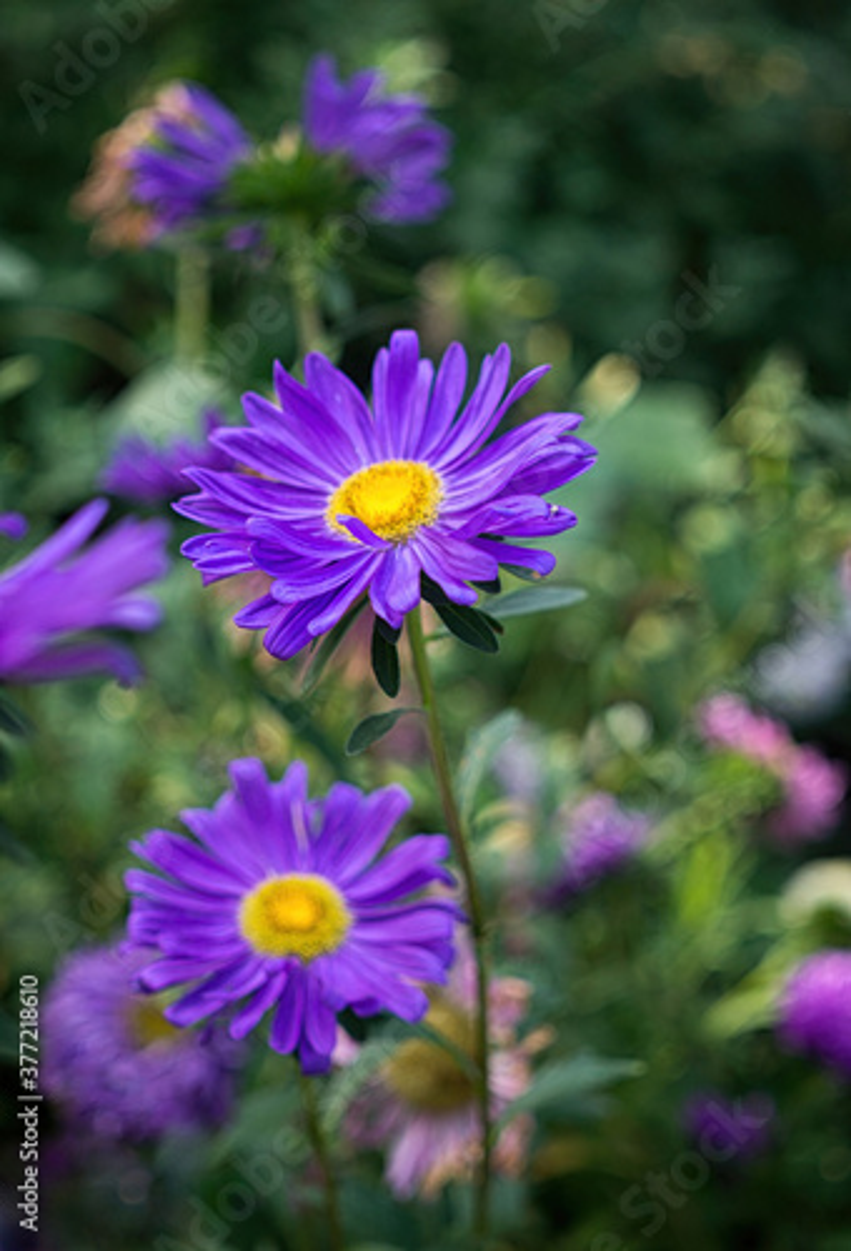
### width of the blurred pink flower seen at x=444, y=1089?
[a] 91 millimetres [b] 57 millimetres
b

### How long is the yellow disc floret seen at x=389, y=499 in mm?
20 millimetres

### Is it the thin green stem seen at x=474, y=904 or the blurred pink flower seen at x=444, y=1089 that's closer to the camera?
[a] the thin green stem [b] the blurred pink flower
a

### The purple aster flower seen at x=381, y=491, length end to end?
[a] 46 millimetres [b] 68 millimetres [c] 99 millimetres
b

